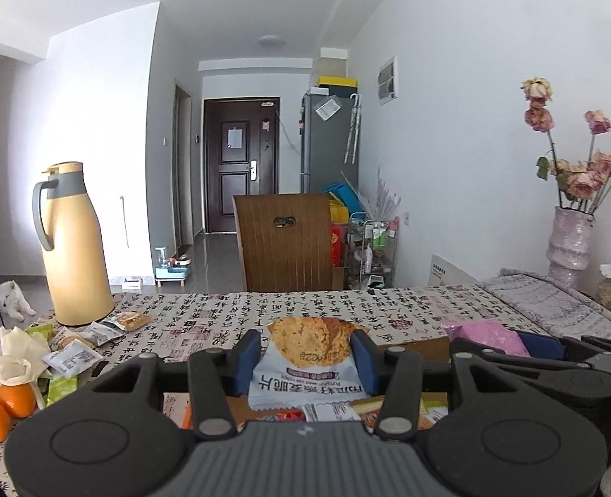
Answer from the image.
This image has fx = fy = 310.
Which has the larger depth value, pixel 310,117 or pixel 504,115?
pixel 310,117
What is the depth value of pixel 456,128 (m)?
1.32
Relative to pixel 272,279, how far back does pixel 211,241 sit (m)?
2.95
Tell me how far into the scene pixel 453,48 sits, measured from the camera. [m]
1.20
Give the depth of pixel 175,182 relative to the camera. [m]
3.35
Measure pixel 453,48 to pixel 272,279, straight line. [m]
1.44
